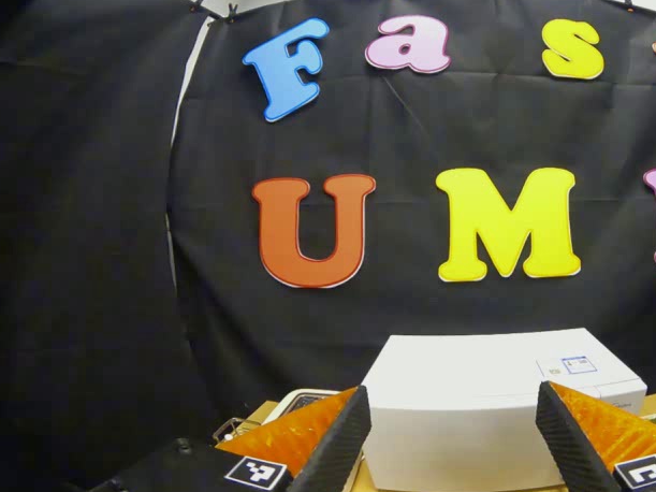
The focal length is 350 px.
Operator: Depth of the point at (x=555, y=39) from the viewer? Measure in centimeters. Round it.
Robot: 62 centimeters
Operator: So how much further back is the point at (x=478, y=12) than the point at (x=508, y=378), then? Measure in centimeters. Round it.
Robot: 31 centimeters
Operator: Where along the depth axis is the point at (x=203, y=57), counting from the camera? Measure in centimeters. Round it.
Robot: 90 centimeters
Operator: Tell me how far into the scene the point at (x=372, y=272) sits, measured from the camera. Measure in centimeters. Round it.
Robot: 76 centimeters
